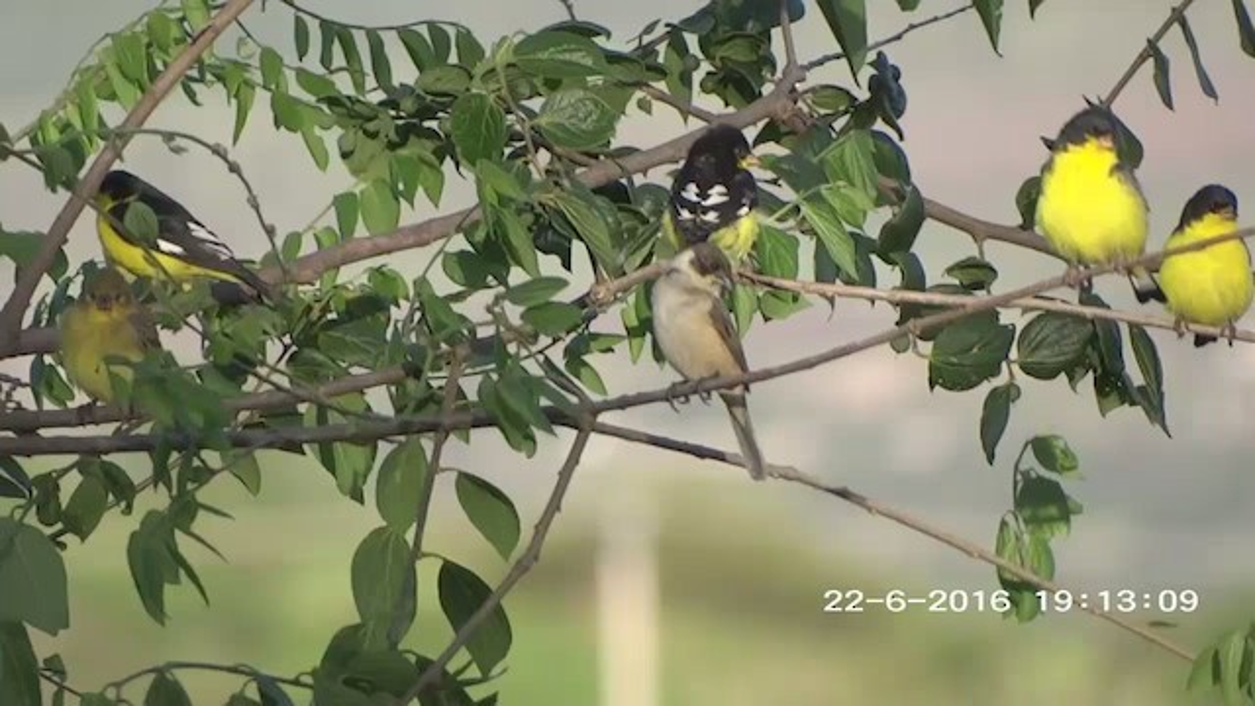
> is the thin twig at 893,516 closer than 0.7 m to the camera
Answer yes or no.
no
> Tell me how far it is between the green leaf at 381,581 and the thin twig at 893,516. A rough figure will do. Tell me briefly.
Roughly 0.2 m in a straight line.
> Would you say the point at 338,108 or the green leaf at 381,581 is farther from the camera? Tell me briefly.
Farther: the point at 338,108
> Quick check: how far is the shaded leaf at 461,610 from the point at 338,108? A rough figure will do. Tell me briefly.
roughly 0.4 m
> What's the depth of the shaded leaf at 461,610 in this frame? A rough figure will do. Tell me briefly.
1.4 m from the camera.
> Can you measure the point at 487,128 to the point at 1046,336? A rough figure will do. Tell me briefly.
approx 0.3 m
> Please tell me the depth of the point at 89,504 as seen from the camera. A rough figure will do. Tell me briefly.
Roughly 1.5 m.
